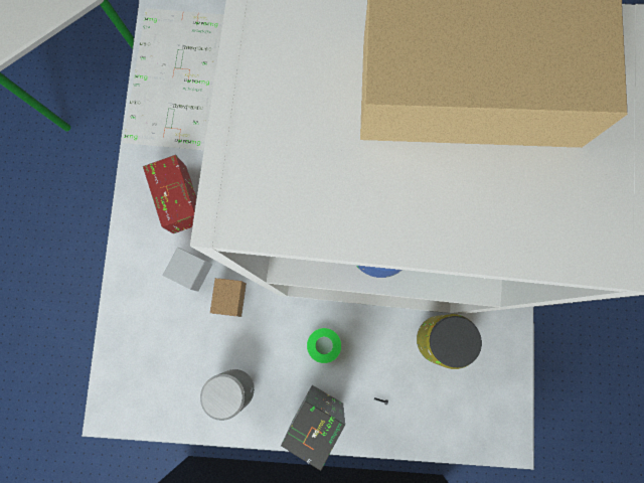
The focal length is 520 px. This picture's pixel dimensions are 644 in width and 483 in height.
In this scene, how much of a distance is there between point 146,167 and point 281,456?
115.4 centimetres

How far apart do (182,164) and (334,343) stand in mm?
445

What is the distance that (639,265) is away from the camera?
0.369m

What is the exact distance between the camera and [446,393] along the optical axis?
3.113 ft

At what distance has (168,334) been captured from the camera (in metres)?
0.980

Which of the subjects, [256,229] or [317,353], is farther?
[317,353]

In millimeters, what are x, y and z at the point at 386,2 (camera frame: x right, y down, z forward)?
(42, -156, 339)

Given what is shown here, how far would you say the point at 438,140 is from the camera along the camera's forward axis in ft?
1.255

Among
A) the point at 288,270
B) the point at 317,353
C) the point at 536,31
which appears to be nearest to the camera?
the point at 536,31

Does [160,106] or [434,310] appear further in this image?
[160,106]

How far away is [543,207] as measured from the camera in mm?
378

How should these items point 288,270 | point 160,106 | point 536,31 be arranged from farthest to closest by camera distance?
point 160,106
point 288,270
point 536,31

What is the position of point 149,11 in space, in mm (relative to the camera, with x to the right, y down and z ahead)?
(-362, -482, 1089)

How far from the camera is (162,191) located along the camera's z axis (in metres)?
0.951

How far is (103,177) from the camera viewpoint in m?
1.893

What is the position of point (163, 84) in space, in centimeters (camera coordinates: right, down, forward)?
(-32.4, -32.2, 106.2)

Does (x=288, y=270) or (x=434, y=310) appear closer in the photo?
(x=288, y=270)

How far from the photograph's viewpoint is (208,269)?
987 mm

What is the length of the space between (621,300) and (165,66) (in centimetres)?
161.7

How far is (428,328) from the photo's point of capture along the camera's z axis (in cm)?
86.7

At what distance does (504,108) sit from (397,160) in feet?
0.287

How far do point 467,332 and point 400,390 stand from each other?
19.4 centimetres

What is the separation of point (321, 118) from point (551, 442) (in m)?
1.689
